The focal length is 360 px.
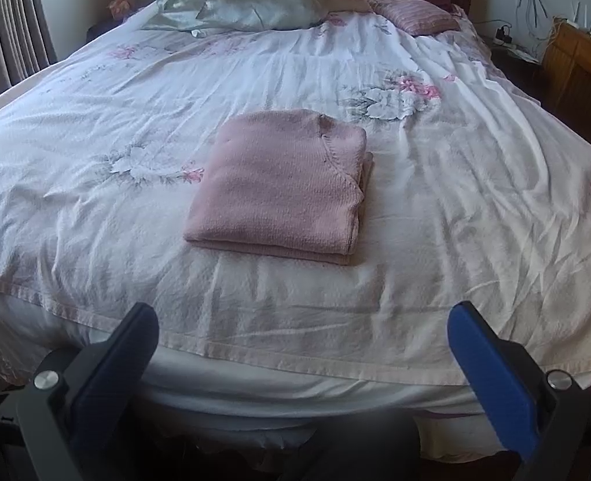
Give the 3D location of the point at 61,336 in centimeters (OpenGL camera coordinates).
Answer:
(-34.8, -15.2, -43.5)

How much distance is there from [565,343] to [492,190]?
287mm

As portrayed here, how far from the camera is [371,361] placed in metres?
0.41

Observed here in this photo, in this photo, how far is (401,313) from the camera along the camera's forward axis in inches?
16.69

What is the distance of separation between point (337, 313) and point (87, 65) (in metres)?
0.94

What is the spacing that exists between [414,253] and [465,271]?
0.256 ft

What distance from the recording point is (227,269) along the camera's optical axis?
0.43 meters

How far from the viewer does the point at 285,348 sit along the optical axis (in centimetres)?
41.8

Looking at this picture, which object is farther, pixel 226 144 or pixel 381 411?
pixel 226 144

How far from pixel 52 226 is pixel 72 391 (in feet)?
1.63

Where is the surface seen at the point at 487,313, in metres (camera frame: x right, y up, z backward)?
(0.251, -0.101, -0.414)

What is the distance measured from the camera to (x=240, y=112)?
2.156ft

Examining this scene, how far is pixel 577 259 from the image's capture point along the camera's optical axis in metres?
0.44

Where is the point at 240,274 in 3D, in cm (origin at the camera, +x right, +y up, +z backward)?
(-6.7, -4.3, -43.2)

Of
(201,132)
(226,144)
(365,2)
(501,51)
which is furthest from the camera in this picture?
(501,51)

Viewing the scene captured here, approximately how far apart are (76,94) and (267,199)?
0.61 m

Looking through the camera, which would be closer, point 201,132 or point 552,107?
point 201,132

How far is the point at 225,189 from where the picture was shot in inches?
17.56

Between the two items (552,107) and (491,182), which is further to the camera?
(552,107)

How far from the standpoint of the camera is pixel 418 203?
50.4cm

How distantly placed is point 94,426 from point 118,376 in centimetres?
2.0

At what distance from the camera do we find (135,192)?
1.641ft

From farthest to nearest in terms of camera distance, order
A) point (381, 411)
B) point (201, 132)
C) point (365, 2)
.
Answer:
point (365, 2) → point (201, 132) → point (381, 411)
